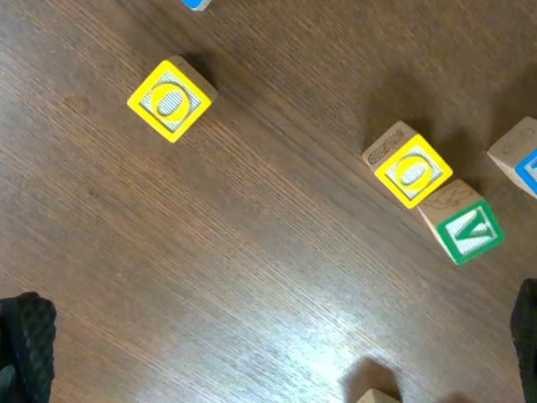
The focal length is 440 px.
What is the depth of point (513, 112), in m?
0.247
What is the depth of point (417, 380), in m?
0.304
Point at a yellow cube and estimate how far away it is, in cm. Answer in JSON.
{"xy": [171, 99], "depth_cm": 21.2}
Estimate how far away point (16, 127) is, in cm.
24.7
